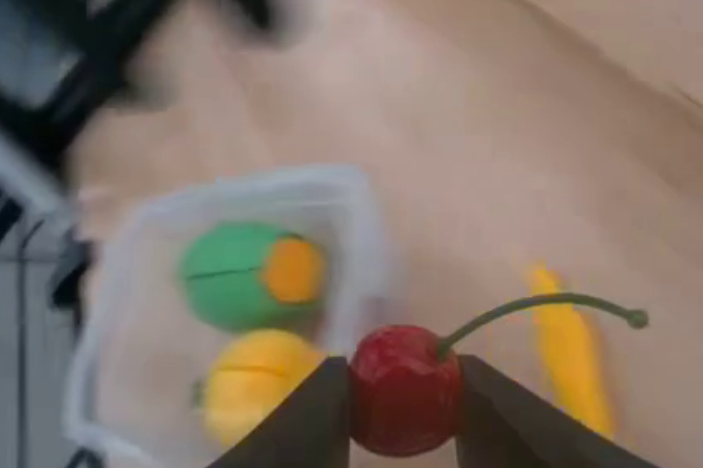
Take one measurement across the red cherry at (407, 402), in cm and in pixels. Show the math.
Actual span: about 2.4 cm
Edge pixels: (407, 325), (407, 457)
Span in pixels = 457 - 325 = 132 px
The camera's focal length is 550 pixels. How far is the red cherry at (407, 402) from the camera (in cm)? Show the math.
Depth = focal length * actual span / span in pixels = 550 * 2.4 / 132 = 10.0 cm
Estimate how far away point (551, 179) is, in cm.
20.6
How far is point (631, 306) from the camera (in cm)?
17.3
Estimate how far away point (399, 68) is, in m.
0.28
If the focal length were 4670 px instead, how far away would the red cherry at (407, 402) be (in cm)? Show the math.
Depth = focal length * actual span / span in pixels = 4670 * 2.4 / 132 = 84.9 cm
